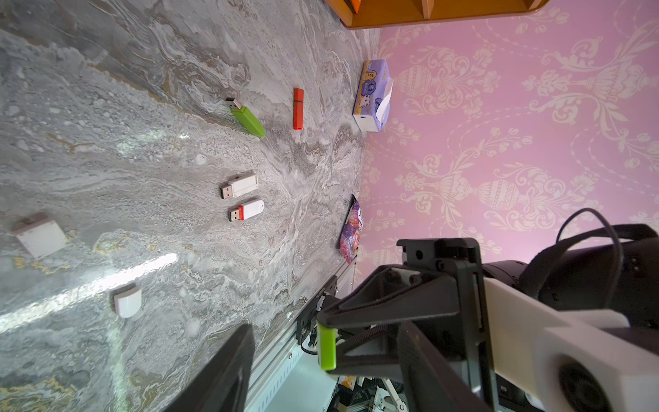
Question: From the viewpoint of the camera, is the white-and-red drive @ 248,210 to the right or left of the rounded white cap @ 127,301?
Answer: right

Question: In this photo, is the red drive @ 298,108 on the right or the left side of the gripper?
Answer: left

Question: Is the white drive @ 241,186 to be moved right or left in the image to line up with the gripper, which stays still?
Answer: right

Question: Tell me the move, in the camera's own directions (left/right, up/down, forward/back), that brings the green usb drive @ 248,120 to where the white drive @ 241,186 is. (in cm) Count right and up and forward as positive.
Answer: -1.5, -6.5, 2.1

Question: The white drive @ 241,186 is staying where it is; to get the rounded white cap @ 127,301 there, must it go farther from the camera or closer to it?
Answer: farther

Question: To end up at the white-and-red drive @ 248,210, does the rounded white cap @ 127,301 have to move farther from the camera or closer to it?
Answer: farther

